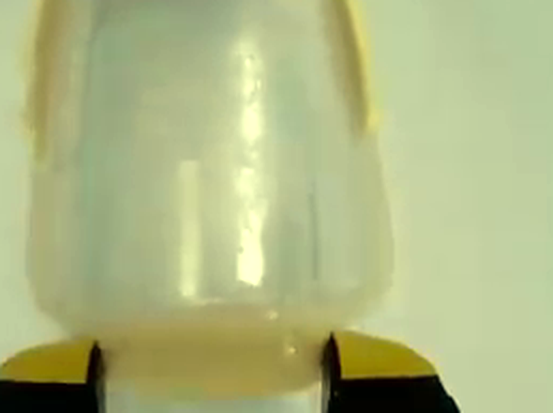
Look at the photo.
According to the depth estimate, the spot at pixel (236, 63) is 0.20 m from the camera.
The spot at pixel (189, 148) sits 0.19 m from the camera.
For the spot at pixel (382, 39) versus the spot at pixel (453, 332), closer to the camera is the spot at pixel (453, 332).
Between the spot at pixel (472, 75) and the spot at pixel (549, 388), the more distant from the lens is the spot at pixel (472, 75).
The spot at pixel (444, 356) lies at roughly 0.23 m from the camera.
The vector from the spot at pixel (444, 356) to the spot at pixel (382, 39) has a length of 0.20 m.
